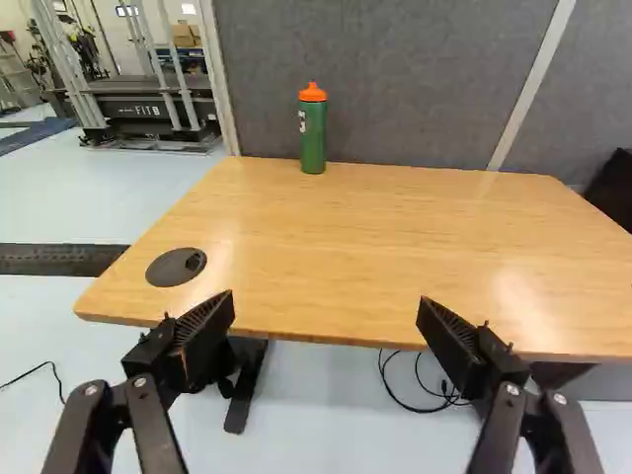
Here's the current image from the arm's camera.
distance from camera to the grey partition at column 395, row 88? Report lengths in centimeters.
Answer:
Depth: 65.1 cm.
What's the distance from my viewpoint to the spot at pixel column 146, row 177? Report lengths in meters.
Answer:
About 2.194 m from the camera.
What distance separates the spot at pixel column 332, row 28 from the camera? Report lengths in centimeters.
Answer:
57.9 cm or so.
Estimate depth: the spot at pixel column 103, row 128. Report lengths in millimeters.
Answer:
About 2576 mm from the camera.
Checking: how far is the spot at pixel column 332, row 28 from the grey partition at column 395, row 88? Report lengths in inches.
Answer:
Somewhere around 8.6 in.
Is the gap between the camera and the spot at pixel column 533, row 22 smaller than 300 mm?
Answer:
No.
